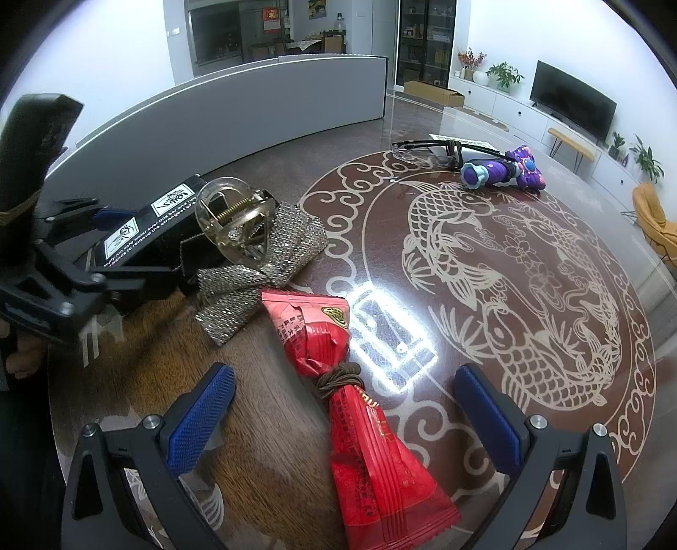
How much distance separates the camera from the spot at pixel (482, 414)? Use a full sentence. Measured from the camera, the spot at pixel (482, 414) is 79mm away.
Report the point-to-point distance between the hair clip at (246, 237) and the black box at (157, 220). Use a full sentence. The straight-line distance between the hair clip at (246, 237) and the black box at (157, 220) is 81mm.
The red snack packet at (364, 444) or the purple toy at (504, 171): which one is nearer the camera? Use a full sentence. Of the two, the red snack packet at (364, 444) and the purple toy at (504, 171), the one nearest the camera is the red snack packet.
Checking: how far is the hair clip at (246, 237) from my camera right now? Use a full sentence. Along the camera's viewing axis, the hair clip at (246, 237) is 113mm out.
